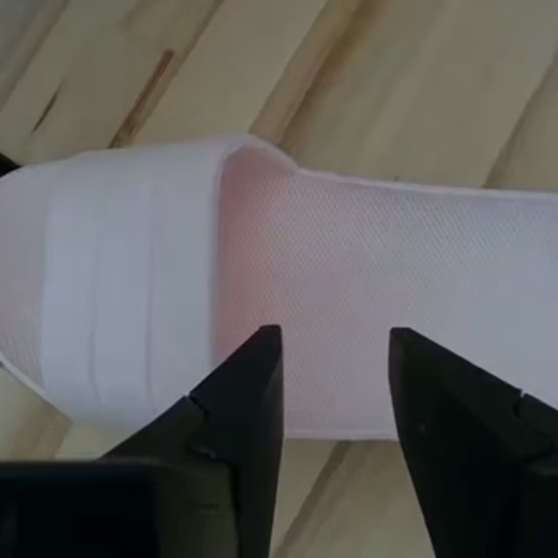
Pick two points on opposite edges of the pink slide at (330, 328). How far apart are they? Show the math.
Physical size ≈ 8.6 cm
Endpoints: (325, 436), (338, 176)
Size in pixels = √((338 − 325)² + (436 − 176)²) = 260 px
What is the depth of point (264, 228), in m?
0.18
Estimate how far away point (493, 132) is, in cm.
20.3
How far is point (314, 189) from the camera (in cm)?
18.3
